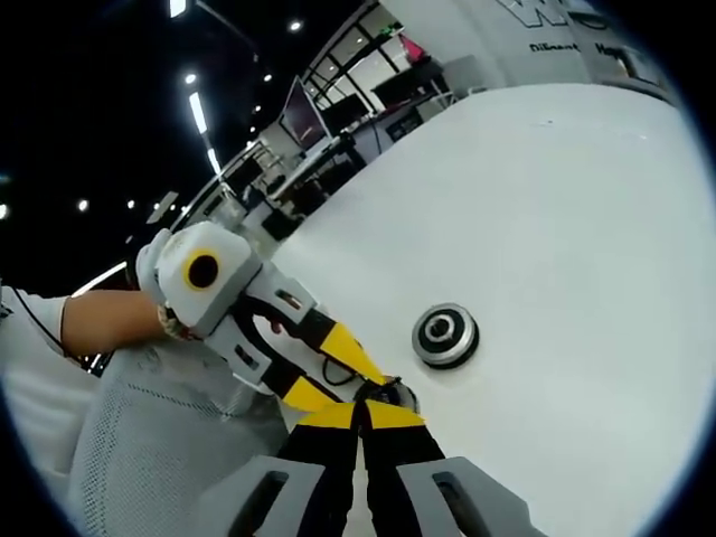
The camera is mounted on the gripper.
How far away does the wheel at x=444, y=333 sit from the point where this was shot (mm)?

Somewhere near 137 millimetres.

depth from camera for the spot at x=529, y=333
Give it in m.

Roughly 0.118 metres.

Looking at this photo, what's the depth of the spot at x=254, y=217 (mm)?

I'd say 3413 millimetres.

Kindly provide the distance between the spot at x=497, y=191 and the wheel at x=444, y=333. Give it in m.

~0.188 metres

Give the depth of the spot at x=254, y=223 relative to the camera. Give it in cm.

345.6 centimetres, roughly.

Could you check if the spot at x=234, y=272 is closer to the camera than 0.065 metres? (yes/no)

no

